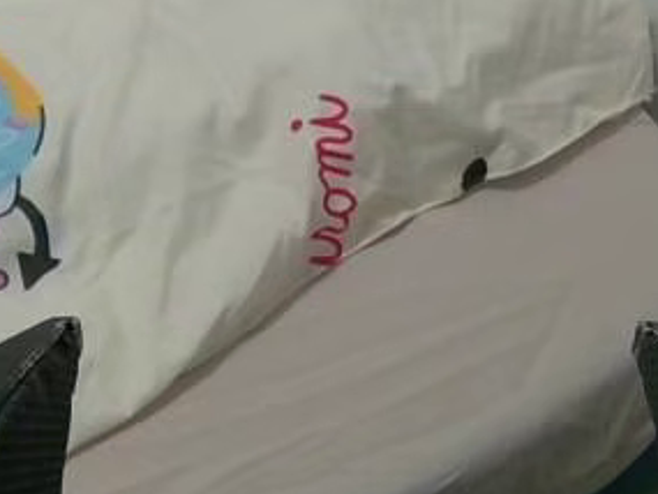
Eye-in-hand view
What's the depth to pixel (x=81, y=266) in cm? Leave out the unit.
46.2

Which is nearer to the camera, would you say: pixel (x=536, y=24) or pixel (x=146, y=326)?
pixel (x=146, y=326)

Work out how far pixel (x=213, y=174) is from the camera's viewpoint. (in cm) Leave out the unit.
48.8

